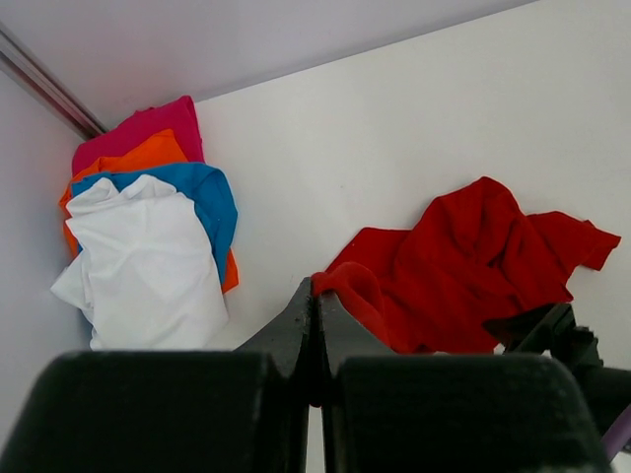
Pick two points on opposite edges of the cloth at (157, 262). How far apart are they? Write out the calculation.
Physical size ≈ 16.8 cm
Edge pixels: (72, 262), (214, 262)
Size in pixels = 214 - 72 = 142 px
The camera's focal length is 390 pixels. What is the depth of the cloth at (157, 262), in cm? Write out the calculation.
Depth = focal length × physical size / size in pixels = 390 × 16.8 / 142 = 46.1 cm
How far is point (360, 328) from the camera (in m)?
0.095
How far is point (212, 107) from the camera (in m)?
0.623
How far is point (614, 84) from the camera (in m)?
0.562
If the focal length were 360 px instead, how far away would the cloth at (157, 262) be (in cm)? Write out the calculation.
Depth = focal length × physical size / size in pixels = 360 × 16.8 / 142 = 42.6 cm
